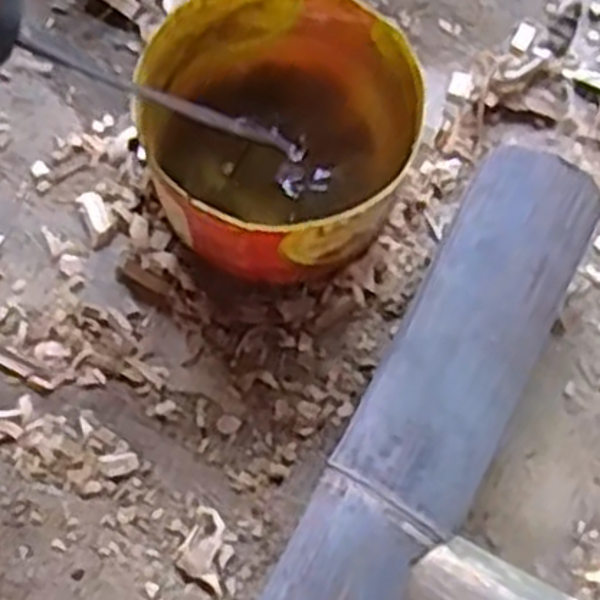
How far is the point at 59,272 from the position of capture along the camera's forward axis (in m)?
0.577

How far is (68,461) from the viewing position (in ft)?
1.794

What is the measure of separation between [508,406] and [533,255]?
76 mm

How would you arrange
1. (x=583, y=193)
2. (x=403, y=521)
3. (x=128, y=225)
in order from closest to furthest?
(x=403, y=521), (x=583, y=193), (x=128, y=225)

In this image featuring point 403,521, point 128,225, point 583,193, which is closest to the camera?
point 403,521

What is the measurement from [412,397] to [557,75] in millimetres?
242

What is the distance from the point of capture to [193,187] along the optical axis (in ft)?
1.889

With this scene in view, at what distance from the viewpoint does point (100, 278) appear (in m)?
0.577

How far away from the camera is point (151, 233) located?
1.901 feet

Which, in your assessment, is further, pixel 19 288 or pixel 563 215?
pixel 19 288

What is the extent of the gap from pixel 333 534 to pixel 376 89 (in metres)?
0.231

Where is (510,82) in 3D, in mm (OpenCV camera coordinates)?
(124, -128, 605)

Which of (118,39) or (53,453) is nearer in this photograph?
(53,453)

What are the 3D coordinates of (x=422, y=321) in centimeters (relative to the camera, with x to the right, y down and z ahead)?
(6.1, 1.1, 50.9)

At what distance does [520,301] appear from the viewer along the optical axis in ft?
1.668

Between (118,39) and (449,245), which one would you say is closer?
(449,245)

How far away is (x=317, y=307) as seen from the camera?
57.3 cm

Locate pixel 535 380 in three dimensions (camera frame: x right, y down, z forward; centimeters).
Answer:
(13.0, 4.4, 56.8)

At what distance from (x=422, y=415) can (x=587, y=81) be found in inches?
9.95

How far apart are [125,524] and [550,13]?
395 mm

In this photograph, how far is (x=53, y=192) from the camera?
591mm

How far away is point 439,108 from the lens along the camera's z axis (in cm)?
61.2

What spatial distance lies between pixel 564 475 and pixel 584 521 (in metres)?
0.026
